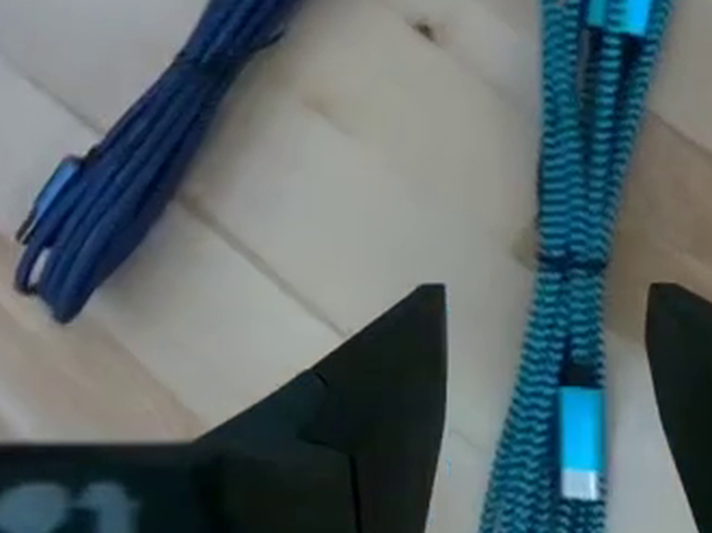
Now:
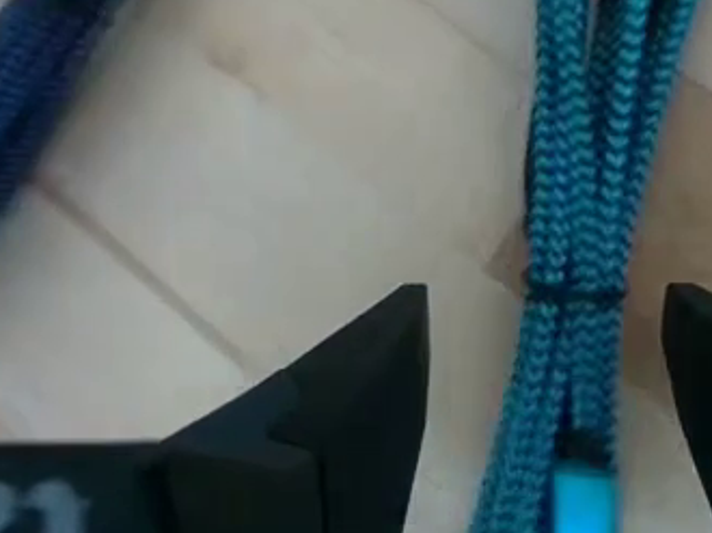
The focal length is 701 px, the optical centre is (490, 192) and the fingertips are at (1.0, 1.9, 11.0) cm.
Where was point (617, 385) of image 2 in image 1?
[601, 328]
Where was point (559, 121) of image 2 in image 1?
[558, 146]
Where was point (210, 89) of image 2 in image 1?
[309, 128]
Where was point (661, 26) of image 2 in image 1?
[629, 79]
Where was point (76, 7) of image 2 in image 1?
[213, 72]
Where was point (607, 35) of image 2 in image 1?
[591, 86]
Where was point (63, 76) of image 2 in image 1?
[202, 121]
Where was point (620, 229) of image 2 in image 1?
[602, 220]
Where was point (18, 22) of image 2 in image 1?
[174, 83]
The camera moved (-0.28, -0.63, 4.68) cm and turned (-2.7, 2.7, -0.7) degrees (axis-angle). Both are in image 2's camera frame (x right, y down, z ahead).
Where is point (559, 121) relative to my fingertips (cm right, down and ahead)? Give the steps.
In image 1: (558, 146)
Lens distortion: small
With the camera's turn undone = (558, 146) rotated by (2.7, -2.7, 0.7) degrees = (526, 114)
Disparity in x = 526 - 559 = -33 px
Pixels from centre = 526 - 490 = 36 px
Depth = (focal length × move right - pixels from centre × move ahead) / disparity = (701 × (-0.28) - 36 × 4.68) / (-33) = (-196.28 - 168.48) / (-33) = -364.76 / (-33) = 11.1 cm
Right of the camera = (x - centre x) × depth / focal length = (559 - 490) × 11.1 / 701 = 1.1 cm
Down from the camera = (y - centre y) × depth / focal length = (121 - 192) × 11.1 / 701 = -1.1 cm
Offset = (right, down, depth) - fingertips = (1.1, -1.1, 11.1) - (1.0, 1.9, 11.0) = (0.1, -3.0, 0.1) cm
Would closing now pinch that exact spot? no
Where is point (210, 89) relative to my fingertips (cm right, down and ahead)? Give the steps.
In image 1: (309, 128)
Lens distortion: small
With the camera's turn undone = (309, 128) rotated by (2.7, -2.7, 0.7) degrees = (273, 91)
Disparity in x = 273 - 210 = 63 px
Pixels from centre = 273 - 490 = -217 px
Depth = (focal length × move right - pixels from centre × move ahead) / disparity = (701 × (-0.28) - (-217) × 4.68) / 63 = (-196.28 - (-1015.56)) / 63 = 819.28 / 63 = 13.0 cm
Right of the camera = (x - centre x) × depth / focal length = (210 - 490) × 13.0 / 701 = -5.2 cm
Down from the camera = (y - centre y) × depth / focal length = (89 - 192) × 13.0 / 701 = -1.9 cm
Offset = (right, down, depth) - fingertips = (-5.2, -1.9, 13.0) - (1.0, 1.9, 11.0) = (-6.2, -3.8, 2.0) cm
Would closing now pinch that exact spot? no
